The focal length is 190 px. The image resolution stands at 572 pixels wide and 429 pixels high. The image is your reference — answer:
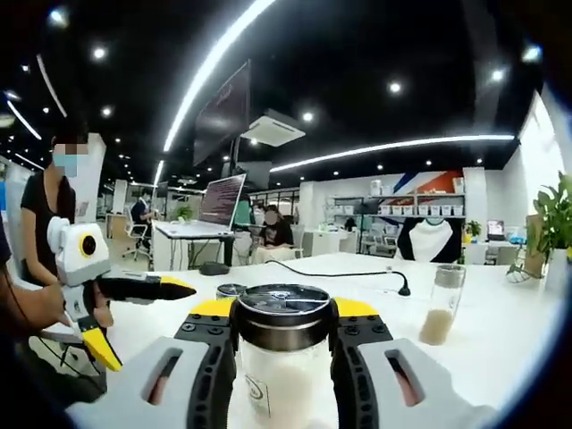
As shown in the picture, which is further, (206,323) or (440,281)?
(440,281)

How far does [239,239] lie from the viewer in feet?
6.841

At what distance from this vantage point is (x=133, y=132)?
3142mm

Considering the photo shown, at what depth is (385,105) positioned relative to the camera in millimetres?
2399

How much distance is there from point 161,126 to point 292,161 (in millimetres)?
3578

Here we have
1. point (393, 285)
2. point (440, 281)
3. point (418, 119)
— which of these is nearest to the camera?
point (440, 281)

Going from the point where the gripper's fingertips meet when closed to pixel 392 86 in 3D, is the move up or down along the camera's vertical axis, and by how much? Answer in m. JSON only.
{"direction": "up", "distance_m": 1.584}

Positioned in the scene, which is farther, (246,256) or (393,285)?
(246,256)

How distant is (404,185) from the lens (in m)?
4.419

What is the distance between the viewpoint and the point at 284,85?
229.4 centimetres

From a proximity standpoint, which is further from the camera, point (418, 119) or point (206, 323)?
point (418, 119)

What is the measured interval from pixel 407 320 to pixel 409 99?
320.1 cm

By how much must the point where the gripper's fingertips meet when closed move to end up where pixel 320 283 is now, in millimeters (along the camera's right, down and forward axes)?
(96, 149, 398)

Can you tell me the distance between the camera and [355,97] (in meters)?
2.386

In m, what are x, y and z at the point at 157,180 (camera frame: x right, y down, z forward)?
(-4.394, -1.173, 5.445)

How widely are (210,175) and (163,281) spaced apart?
5.788m

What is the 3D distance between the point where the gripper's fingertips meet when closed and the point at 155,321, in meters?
0.265

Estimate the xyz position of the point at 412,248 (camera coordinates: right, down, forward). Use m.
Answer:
(0.786, 0.210, 0.951)

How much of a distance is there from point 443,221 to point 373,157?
4.332 metres

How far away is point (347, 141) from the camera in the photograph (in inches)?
153.82

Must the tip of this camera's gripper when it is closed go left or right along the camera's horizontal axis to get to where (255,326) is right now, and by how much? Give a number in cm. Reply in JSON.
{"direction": "left", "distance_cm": 2.6}

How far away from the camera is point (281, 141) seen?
3.567 meters

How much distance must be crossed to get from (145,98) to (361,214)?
466.7 centimetres

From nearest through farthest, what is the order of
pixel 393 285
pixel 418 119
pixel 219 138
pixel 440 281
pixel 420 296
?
pixel 440 281 < pixel 420 296 < pixel 393 285 < pixel 219 138 < pixel 418 119

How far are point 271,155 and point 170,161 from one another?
3.233 metres

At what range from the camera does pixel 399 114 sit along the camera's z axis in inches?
99.76

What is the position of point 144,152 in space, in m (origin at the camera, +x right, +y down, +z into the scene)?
(-4.147, -1.850, 4.257)
